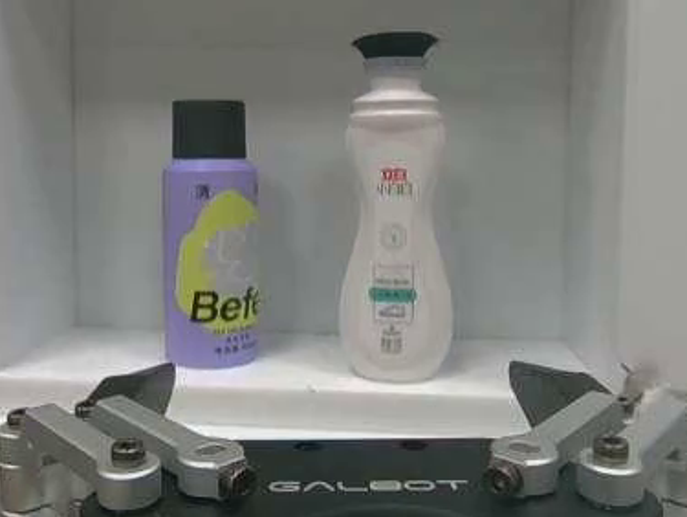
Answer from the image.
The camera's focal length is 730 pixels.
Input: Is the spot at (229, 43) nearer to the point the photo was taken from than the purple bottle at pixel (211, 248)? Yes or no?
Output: no
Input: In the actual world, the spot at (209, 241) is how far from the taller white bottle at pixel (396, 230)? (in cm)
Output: 8.4 cm or so.
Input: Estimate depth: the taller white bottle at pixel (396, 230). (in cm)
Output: I'd estimate 30.2 cm.
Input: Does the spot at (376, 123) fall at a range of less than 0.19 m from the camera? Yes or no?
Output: no
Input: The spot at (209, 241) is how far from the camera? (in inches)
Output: The depth is 12.6 in.
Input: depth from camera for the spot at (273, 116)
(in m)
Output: That's 0.381 m.
